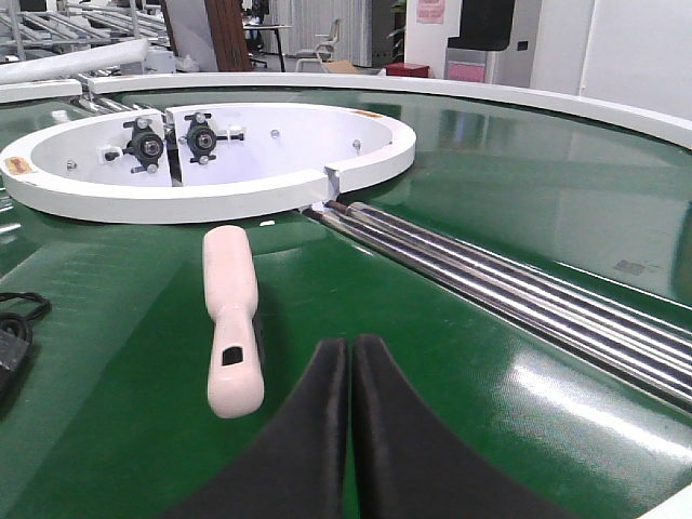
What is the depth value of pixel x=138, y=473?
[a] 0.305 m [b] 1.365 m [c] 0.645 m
a
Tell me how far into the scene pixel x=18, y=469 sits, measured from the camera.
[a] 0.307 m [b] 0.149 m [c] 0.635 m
a
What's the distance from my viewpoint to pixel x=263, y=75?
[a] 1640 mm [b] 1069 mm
a
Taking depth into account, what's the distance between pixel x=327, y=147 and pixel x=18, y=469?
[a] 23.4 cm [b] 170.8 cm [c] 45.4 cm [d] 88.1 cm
d
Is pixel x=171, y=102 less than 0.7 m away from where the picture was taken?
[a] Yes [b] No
b
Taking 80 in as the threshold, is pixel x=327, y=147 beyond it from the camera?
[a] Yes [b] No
b
